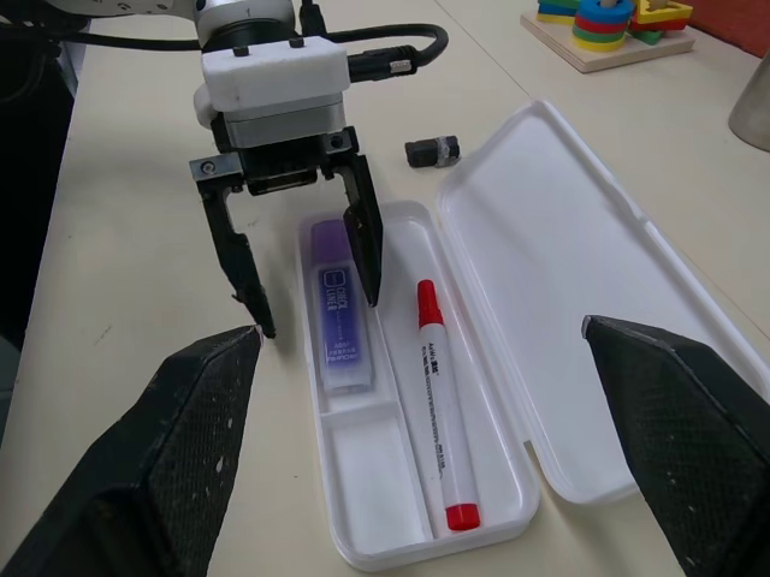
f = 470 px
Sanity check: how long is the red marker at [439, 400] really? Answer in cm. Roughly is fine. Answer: About 14 cm.
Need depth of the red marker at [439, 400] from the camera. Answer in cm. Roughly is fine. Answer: Maybe 24 cm.
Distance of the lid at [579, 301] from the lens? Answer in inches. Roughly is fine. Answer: Roughly 9 in from the viewpoint.
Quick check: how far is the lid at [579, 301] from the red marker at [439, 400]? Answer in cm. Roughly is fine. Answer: Close to 8 cm.
